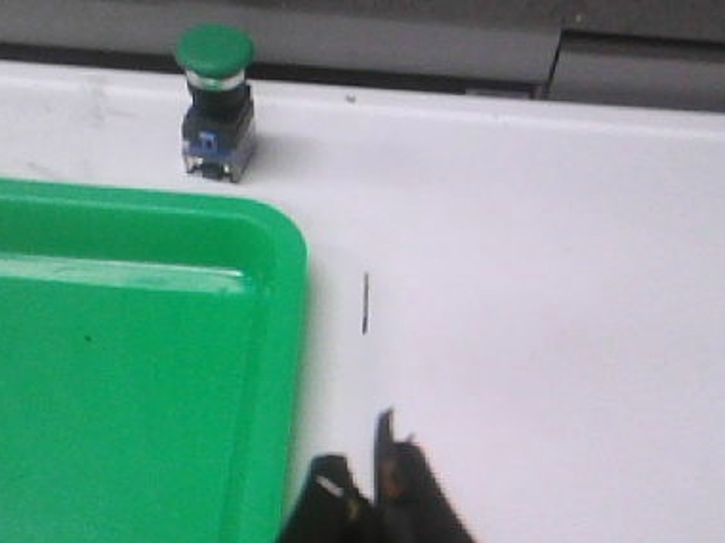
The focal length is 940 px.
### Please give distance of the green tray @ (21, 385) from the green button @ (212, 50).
Approximately 7.0 inches.

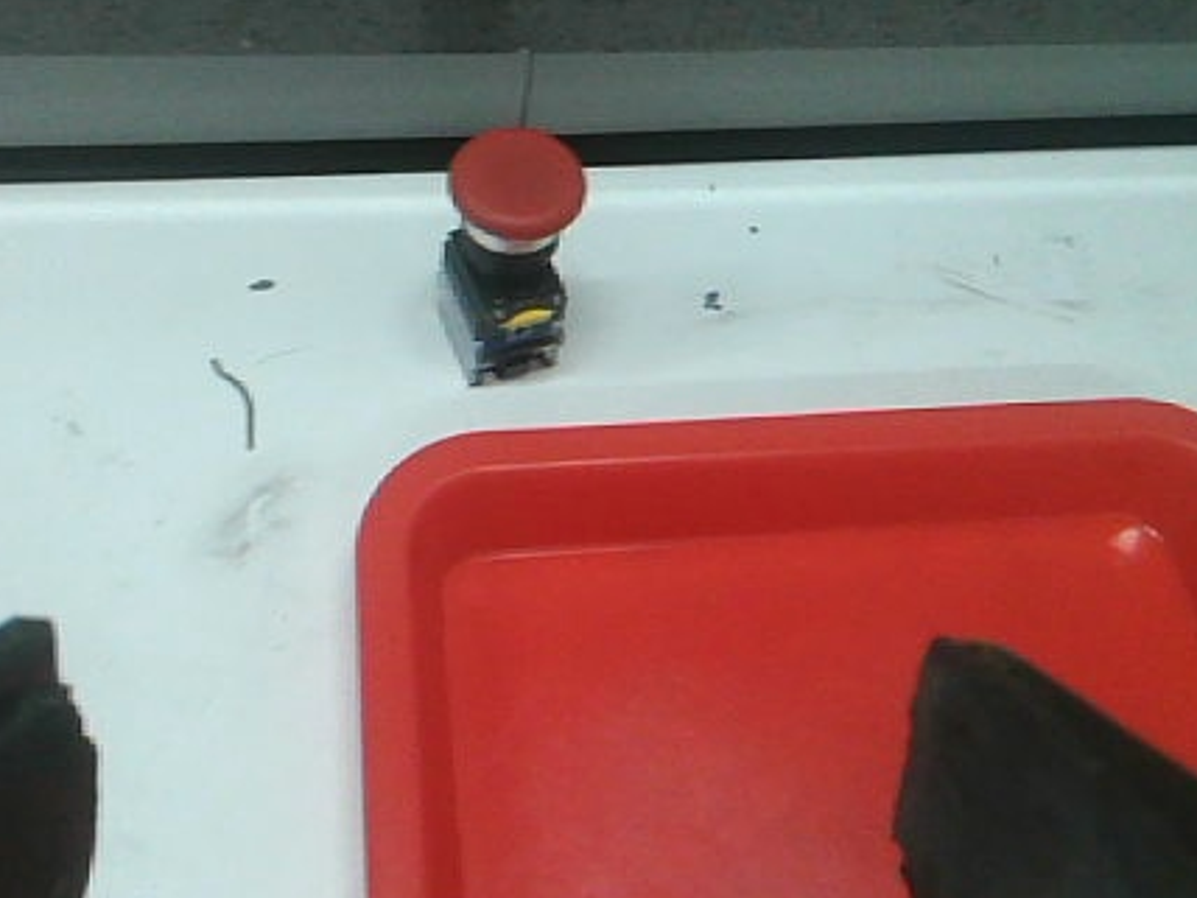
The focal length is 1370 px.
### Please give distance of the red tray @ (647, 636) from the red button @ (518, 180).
Approximately 5.1 inches.

